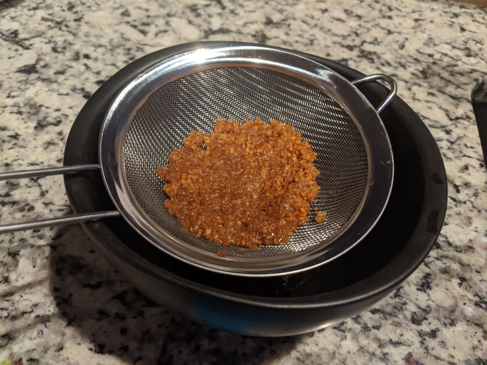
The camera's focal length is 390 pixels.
lens-to-golden brown paste distance: 21.6 cm.
the golden brown paste breadth: 8.6 cm.
